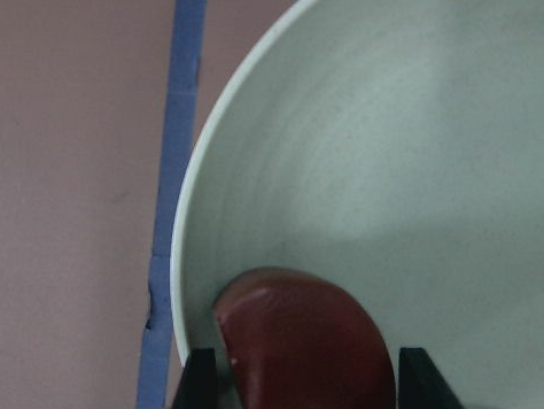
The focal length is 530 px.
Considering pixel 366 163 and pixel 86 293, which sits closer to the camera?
pixel 366 163

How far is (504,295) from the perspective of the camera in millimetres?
162

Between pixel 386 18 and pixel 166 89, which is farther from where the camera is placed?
pixel 166 89

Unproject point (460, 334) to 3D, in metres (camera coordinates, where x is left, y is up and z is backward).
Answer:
(-0.058, -0.040, -0.165)

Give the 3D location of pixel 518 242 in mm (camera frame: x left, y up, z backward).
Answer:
(-73, -11, -159)

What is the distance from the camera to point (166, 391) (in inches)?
7.34

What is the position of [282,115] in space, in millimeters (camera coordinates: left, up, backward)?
(-3, 26, -154)

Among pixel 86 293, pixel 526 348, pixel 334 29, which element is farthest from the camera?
pixel 86 293

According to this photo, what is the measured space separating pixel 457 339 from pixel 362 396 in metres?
0.046

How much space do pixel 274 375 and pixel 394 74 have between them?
9.0cm

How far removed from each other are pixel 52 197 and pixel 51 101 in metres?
0.032

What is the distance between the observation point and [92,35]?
170 mm

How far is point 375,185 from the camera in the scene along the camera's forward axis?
161 millimetres

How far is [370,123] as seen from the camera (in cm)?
15.8

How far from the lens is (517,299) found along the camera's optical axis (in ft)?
0.529

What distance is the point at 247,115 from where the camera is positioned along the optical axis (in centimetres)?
14.7

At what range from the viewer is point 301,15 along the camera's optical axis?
135 mm

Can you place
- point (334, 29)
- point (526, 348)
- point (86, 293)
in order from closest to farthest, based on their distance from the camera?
point (334, 29)
point (526, 348)
point (86, 293)

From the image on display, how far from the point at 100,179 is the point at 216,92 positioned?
0.049 m

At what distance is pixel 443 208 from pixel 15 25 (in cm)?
15.0

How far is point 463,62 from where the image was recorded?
15.1 cm

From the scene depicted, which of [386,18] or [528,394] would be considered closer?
[386,18]
